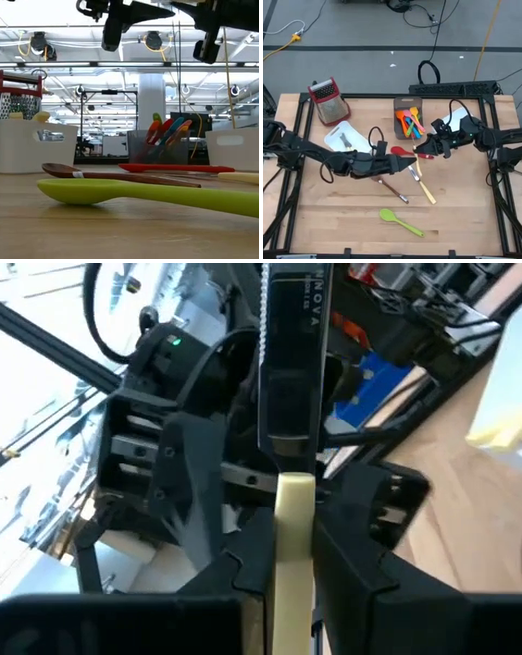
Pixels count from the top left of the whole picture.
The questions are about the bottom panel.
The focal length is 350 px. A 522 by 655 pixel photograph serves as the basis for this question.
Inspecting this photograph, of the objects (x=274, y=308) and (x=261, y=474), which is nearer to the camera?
(x=274, y=308)

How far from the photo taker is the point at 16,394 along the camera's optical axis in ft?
11.314

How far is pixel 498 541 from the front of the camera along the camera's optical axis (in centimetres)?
36.2

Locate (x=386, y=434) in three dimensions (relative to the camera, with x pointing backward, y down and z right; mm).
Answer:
(-633, -43, 224)

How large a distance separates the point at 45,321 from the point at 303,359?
13.533ft

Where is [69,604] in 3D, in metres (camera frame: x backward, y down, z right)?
(-0.035, 0.015, -0.019)

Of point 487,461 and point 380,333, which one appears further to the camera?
point 380,333

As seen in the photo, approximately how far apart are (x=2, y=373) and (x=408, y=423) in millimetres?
3720

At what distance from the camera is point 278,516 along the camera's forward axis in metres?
0.097

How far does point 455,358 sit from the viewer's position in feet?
1.797

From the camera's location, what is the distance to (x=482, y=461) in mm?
441

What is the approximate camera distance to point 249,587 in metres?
0.060

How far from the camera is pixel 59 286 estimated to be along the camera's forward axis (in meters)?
3.369

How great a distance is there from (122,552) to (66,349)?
5.261 meters

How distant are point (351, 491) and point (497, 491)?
12.07 inches

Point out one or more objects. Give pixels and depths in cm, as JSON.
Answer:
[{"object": "dark serrated blade", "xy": [289, 361], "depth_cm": 8.2}, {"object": "yellow handle", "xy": [295, 508], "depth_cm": 9.5}]

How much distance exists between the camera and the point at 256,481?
0.197 meters

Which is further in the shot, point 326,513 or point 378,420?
point 378,420
